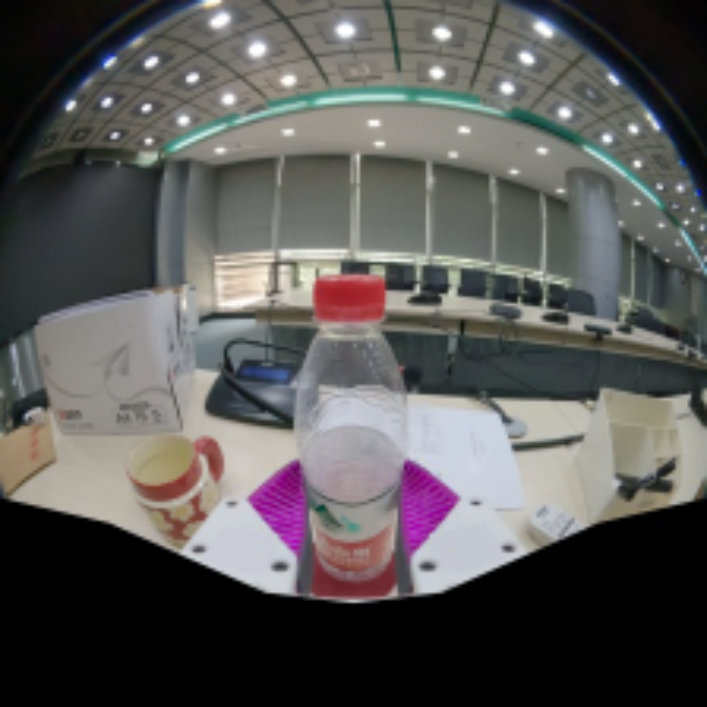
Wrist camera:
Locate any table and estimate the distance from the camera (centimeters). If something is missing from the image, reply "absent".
(541, 475), 28.6 cm
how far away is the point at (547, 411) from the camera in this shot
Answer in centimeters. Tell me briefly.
The point at (547, 411) lies at roughly 44.7 cm from the camera.
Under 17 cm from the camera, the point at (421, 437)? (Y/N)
N
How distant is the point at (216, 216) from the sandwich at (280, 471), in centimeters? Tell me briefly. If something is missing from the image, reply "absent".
absent
